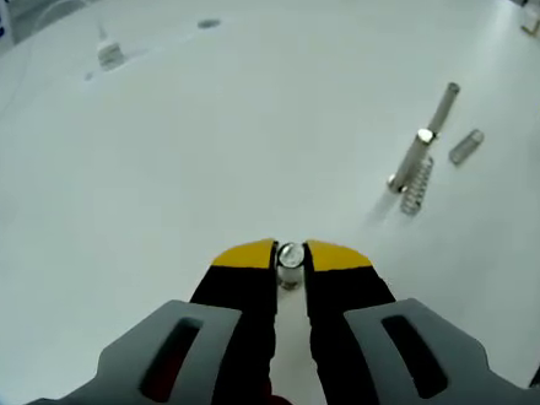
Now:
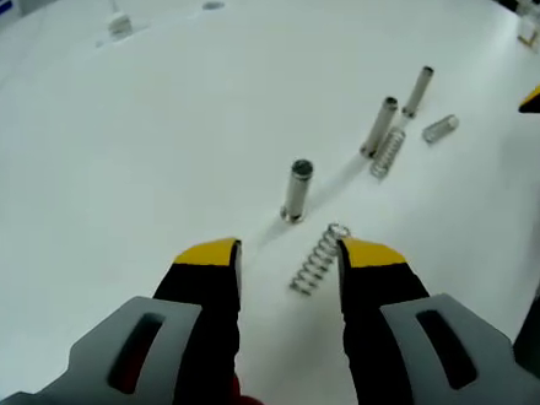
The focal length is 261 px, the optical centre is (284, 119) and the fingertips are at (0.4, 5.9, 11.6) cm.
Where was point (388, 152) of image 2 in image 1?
[417, 183]
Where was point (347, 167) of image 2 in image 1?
[377, 204]
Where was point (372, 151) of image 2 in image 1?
[401, 185]
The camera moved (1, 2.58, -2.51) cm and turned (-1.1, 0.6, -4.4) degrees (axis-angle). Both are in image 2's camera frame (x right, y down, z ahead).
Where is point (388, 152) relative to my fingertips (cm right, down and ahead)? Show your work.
Same point in image 1: (417, 183)
Lens distortion: too large to triangulate
Estimated depth ~ 20.8 cm
Right of the camera ~ 8.8 cm
Down from the camera ~ 2.8 cm
Offset = (right, down, depth) - fingertips = (8.8, 2.8, 20.8) - (0.4, 5.9, 11.6) = (8.4, -3.1, 9.2) cm
Would the fingertips close on that exact spot? no
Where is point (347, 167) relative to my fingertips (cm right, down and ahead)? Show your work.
Same point in image 1: (377, 204)
Lens distortion: too large to triangulate
Estimated depth ~ 20.5 cm
Right of the camera ~ 5.1 cm
Down from the camera ~ 3.9 cm
Offset = (right, down, depth) - fingertips = (5.1, 3.9, 20.5) - (0.4, 5.9, 11.6) = (4.7, -2.0, 8.9) cm
Would the fingertips close on that exact spot? no
